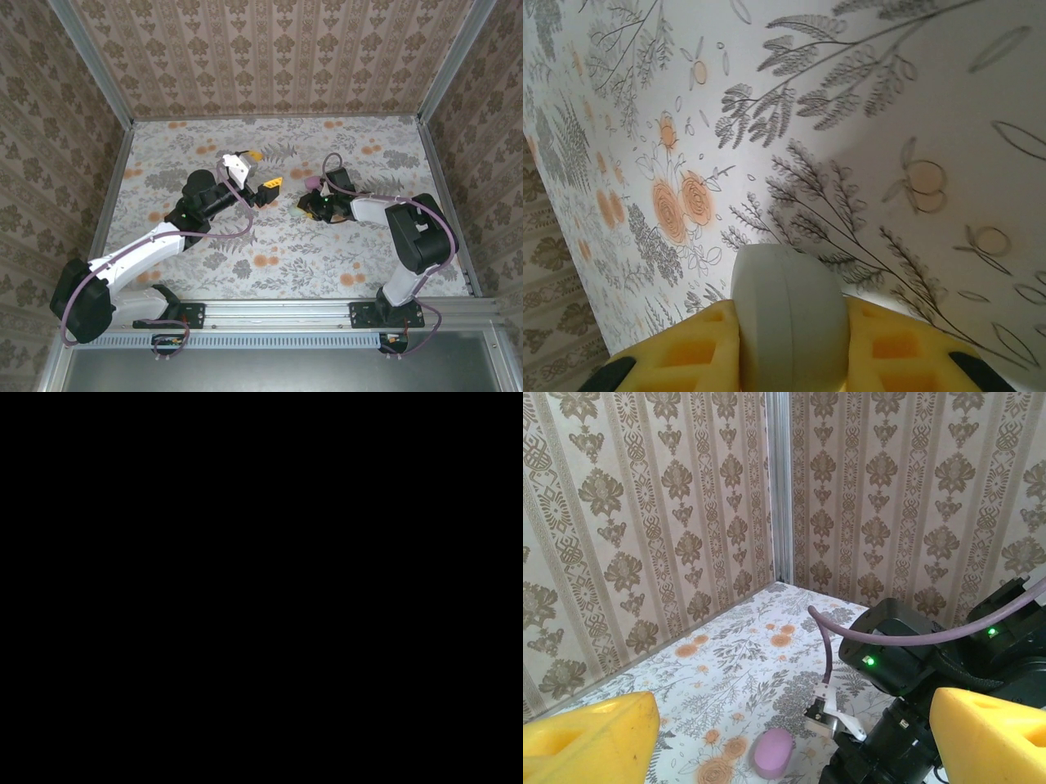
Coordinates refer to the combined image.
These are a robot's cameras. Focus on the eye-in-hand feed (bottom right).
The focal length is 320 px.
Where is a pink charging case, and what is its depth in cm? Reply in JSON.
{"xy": [772, 752], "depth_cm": 38.2}
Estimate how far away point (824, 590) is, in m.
0.874
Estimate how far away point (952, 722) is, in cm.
8.9
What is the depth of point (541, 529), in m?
0.445
